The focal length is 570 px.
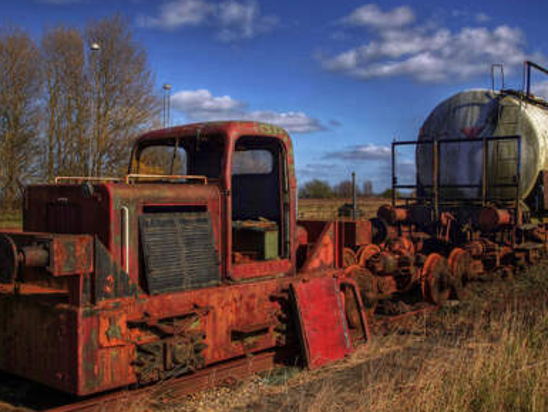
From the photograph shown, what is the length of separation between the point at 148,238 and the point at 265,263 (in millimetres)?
1539

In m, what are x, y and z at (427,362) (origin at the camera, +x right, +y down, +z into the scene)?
(1.61, 1.64, 6.13)

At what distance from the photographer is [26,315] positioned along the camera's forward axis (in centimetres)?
496

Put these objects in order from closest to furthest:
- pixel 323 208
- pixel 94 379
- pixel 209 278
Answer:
pixel 94 379, pixel 209 278, pixel 323 208

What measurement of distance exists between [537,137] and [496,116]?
958 millimetres

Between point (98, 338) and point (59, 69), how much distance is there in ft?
79.2

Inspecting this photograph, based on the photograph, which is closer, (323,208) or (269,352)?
(269,352)

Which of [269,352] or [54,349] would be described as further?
[269,352]

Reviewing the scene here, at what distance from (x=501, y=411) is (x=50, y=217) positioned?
427 centimetres

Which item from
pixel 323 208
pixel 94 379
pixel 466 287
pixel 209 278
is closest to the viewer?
pixel 94 379

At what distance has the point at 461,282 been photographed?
1068 cm

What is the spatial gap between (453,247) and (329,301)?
549cm

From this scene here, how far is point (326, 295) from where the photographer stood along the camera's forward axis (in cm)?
679

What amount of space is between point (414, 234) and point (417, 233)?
0.26 metres

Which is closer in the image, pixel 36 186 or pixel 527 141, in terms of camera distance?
pixel 36 186

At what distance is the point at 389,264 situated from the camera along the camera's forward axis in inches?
339

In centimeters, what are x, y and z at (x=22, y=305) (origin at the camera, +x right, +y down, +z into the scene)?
(-221, 87, 501)

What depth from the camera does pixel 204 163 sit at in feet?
21.2

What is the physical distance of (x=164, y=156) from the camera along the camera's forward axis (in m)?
7.04

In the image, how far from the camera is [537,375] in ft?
17.1

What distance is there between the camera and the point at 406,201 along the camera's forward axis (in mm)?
13489

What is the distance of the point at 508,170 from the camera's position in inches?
483

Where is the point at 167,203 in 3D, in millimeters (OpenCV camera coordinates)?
(-981, -27, 5249)
